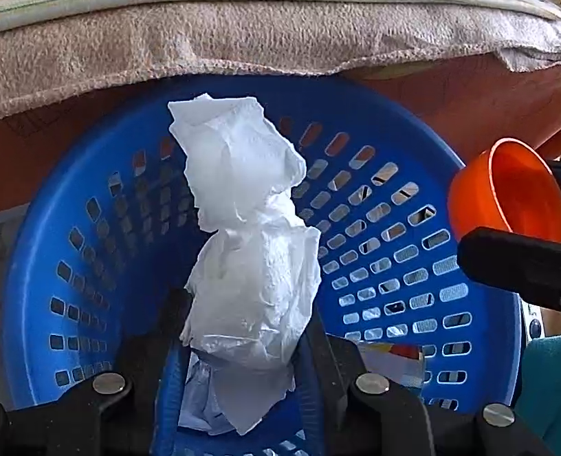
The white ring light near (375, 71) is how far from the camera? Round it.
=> I can't find the white ring light in this picture.
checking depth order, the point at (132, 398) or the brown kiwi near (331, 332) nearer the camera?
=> I can't answer that: there isn't a brown kiwi in the photo.
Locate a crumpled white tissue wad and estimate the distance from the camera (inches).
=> (250, 265), 4 inches
